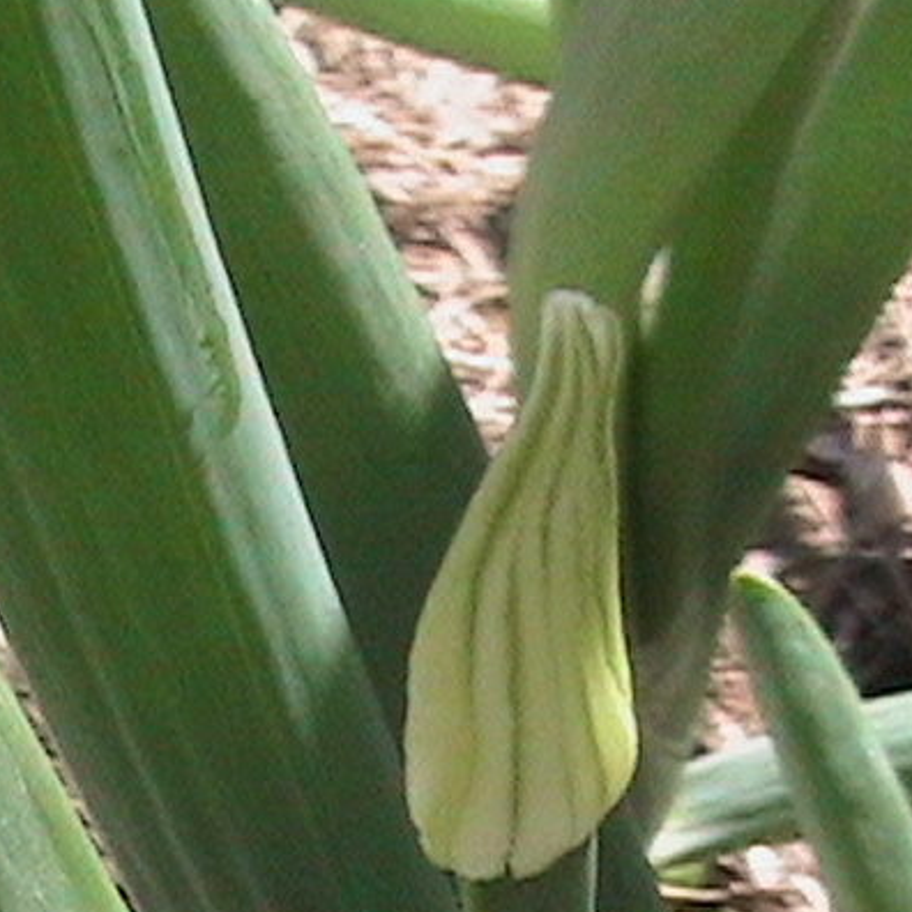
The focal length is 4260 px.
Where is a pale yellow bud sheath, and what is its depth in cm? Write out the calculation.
Position in the image: (528, 625)
Edge pixels: (491, 876), (581, 295)
Apparent span = √((581 - 491)² + (876 - 295)²) = 588 px
Real span ≈ 4.6 cm
Depth = focal length × real span / apparent span = 4260 × 4.6 / 588 = 33.3 cm
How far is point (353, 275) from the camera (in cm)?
41.9
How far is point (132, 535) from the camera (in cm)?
38.0
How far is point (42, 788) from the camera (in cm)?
40.2
